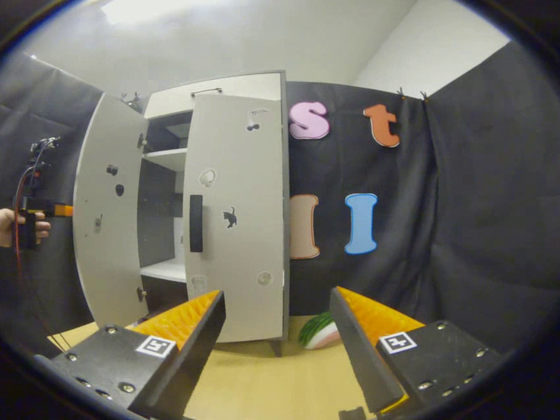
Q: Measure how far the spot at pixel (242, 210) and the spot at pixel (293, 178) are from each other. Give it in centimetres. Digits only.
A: 42.3
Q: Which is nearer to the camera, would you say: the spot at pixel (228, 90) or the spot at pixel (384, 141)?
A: spot at pixel (228, 90)
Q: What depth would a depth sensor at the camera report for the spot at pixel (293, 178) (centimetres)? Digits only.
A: 89.7
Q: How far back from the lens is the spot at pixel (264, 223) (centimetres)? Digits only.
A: 53.6
